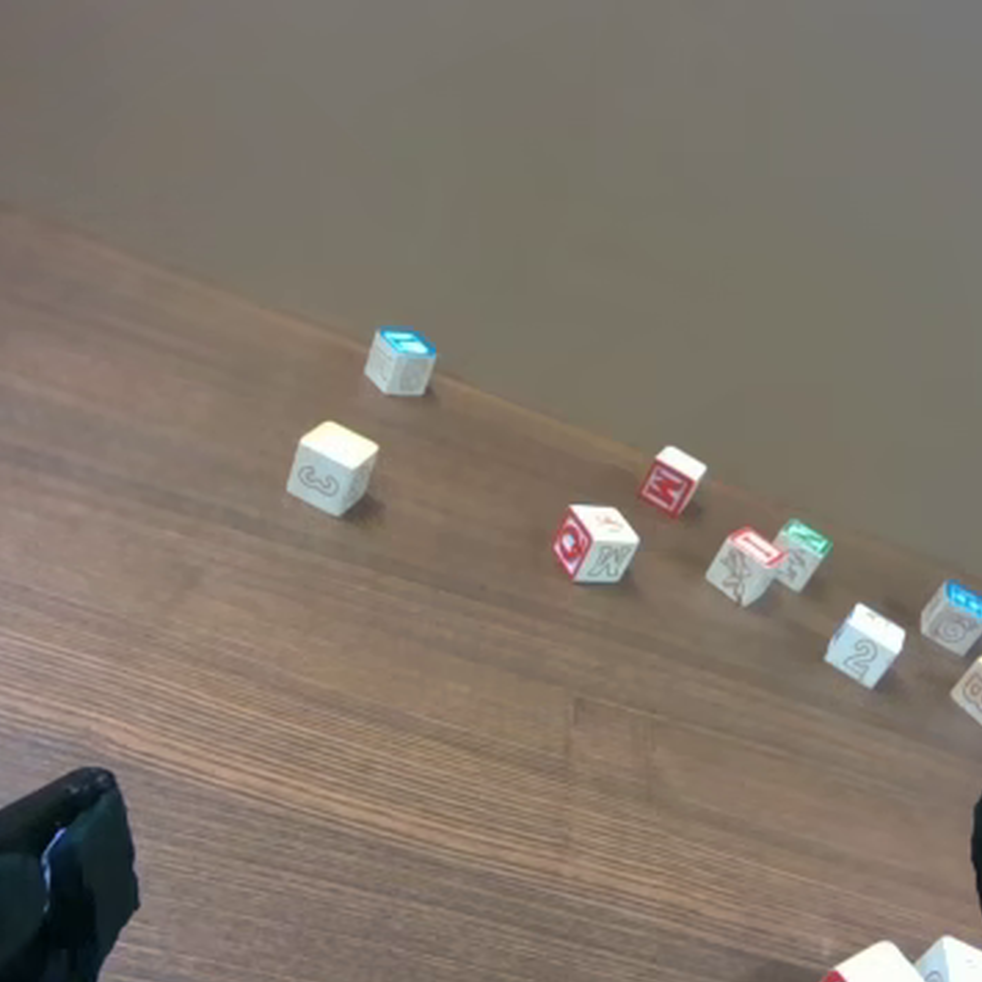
1. What gripper opening do I need for the airplane-marked cube near (332, 464)?
3.5 cm
